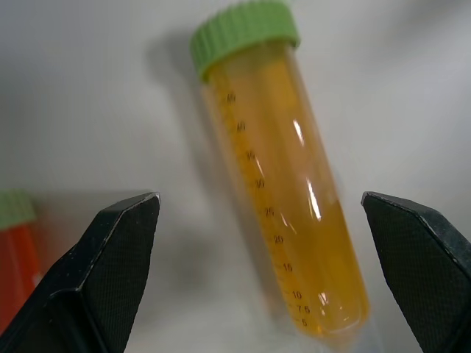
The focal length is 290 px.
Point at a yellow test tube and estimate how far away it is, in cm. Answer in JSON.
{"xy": [243, 49], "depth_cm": 8.6}
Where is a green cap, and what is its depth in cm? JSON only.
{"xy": [249, 23], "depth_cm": 8.4}
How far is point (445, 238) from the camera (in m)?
0.065
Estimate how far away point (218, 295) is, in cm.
11.3
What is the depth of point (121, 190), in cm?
10.9
